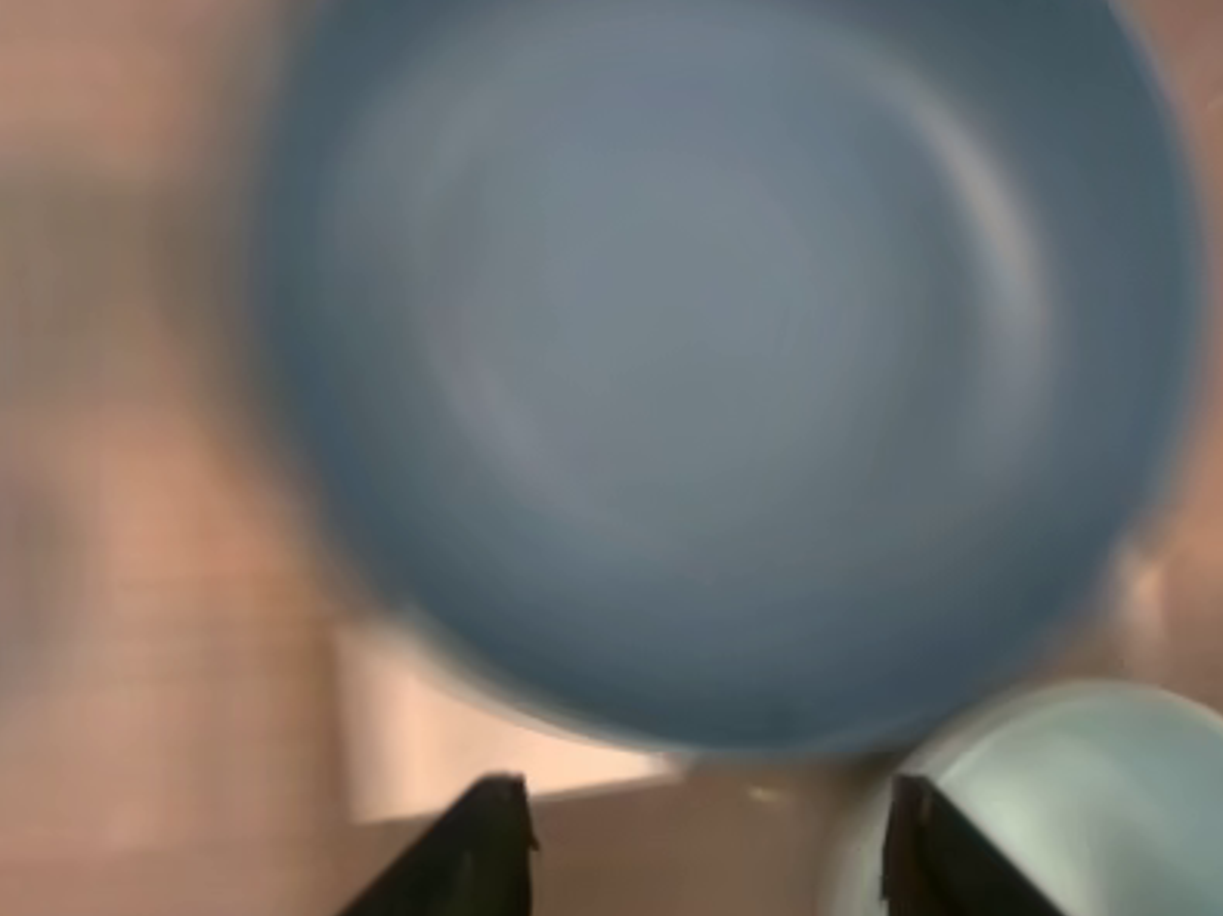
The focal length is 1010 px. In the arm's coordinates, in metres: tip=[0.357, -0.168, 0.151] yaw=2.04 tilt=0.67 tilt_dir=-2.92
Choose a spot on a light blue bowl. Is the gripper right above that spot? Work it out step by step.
Light blue bowl: pixel (1134, 871)
Going straight down, the gripper lands at: (613, 744)
Offset right in the picture ≈ 0.137 m
Offset up in the picture ≈ -0.036 m
Picture right, in the arm's axes = (cos(yaw), sin(yaw)) = (cos(2.04), sin(2.04)) = (-0.452, 0.892)
Picture up, in the arm's axes = (-sin(yaw), cos(yaw)) = (-0.892, -0.452)
Move = offset right × picture right + offset up × picture up = 0.137 × (-0.452, 0.892) + (-0.036) × (-0.892, -0.452) = (-0.030, 0.138) m
New position = tip + move = (0.357, -0.168) + (-0.030, 0.138) = (0.327, -0.030) m
Length of the move = √((-0.030)² + 0.138²) = 0.141 m
Lined up (within 0.02 m)? 0.141 ≥ 0.02, so no
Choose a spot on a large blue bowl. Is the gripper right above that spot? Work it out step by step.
Large blue bowl: pixel (729, 286)
Going straight down, the gripper lands at: (613, 744)
Offset right in the picture ≈ 0.030 m
Offset up in the picture ≈ 0.107 m
Picture right, in the arm's axes = (cos(yaw), sin(yaw)) = (cos(2.04), sin(2.04)) = (-0.452, 0.892)
Picture up, in the arm's axes = (-sin(yaw), cos(yaw)) = (-0.892, -0.452)
Move = offset right × picture right + offset up × picture up = 0.030 × (-0.452, 0.892) + 0.107 × (-0.892, -0.452) = (-0.109, -0.022) m
New position = tip + move = (0.357, -0.168) + (-0.109, -0.022) = (0.248, -0.190) m
Length of the move = √((-0.109)² + (-0.022)²) = 0.111 m
Lined up (within 0.02 m)? 0.111 ≥ 0.02, so no
